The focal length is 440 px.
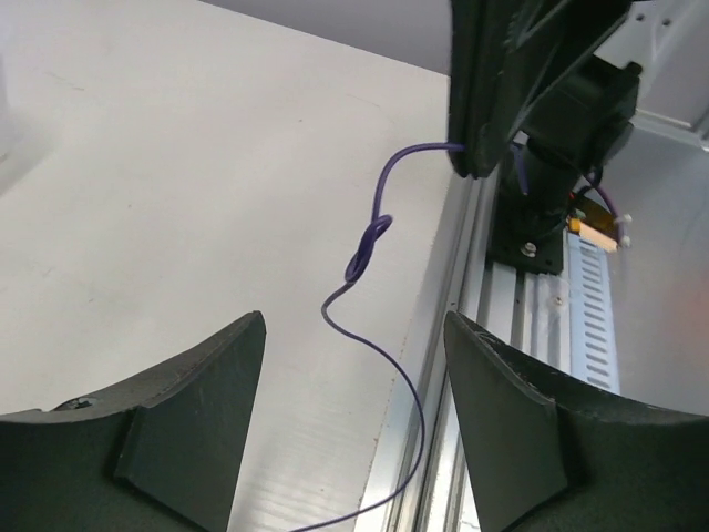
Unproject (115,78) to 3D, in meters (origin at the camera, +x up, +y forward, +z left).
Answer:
(0.221, 0.489, 0.275)

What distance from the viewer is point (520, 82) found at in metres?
0.127

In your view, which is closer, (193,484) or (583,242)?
(193,484)

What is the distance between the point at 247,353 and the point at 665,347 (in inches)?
14.99

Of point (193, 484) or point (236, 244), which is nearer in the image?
point (193, 484)

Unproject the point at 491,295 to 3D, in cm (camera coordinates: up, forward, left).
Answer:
(-1.9, 37.1, -11.5)

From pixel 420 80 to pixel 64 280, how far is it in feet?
1.615

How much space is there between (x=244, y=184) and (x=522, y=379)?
0.366 m

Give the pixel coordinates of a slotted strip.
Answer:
(593, 321)

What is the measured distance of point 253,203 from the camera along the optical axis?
394 mm

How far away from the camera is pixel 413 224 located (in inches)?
16.17

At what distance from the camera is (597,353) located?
0.350 m

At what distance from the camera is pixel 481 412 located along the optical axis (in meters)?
0.106

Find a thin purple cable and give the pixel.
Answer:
(410, 388)

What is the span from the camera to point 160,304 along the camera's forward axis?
31.3 centimetres

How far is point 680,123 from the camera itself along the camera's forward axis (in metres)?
0.623

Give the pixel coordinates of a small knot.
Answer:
[371,243]

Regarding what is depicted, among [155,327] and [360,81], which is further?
[360,81]

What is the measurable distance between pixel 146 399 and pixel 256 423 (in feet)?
0.683

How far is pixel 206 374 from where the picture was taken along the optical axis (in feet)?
0.309
